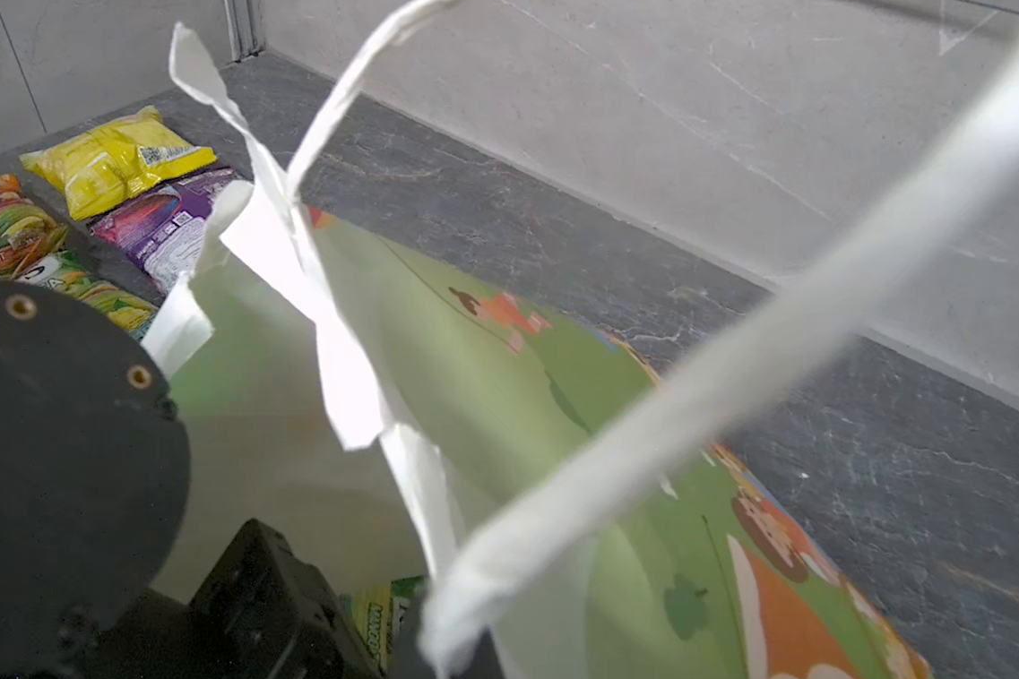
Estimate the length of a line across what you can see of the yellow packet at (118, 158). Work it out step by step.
Physical size ≈ 7.0 cm
Opposite edges: (104, 123), (133, 196)
Apparent size = √((133 − 104)² + (196 − 123)²) = 79 px
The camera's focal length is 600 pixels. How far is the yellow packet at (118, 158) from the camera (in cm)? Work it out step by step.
Distance from the camera = focal length × physical size ÷ apparent size = 600 × 7.0 ÷ 79 = 53.2 cm
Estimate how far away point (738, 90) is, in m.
0.491
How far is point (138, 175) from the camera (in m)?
0.521
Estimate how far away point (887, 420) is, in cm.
42.3
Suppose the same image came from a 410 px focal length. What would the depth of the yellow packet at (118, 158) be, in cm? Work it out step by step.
Distance from the camera = focal length × physical size ÷ apparent size = 410 × 7.0 ÷ 79 = 36.3 cm
